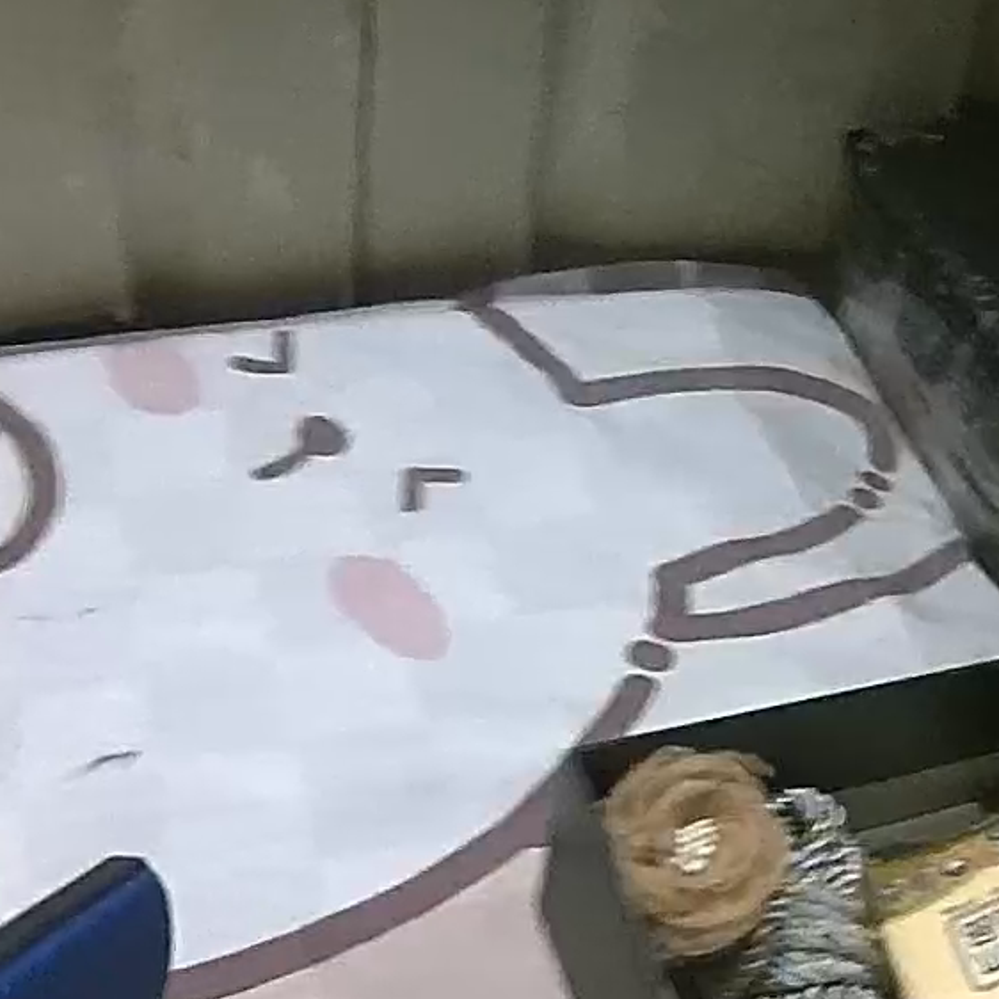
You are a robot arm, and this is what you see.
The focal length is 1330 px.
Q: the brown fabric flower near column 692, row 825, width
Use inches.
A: 1.5 in.
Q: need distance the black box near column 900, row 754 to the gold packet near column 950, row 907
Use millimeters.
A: 54 mm.
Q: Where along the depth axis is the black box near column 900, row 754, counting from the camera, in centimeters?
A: 35.6 cm.
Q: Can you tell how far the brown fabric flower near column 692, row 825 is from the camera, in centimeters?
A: 30.1 cm.
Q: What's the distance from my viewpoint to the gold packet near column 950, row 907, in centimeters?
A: 31.3 cm.
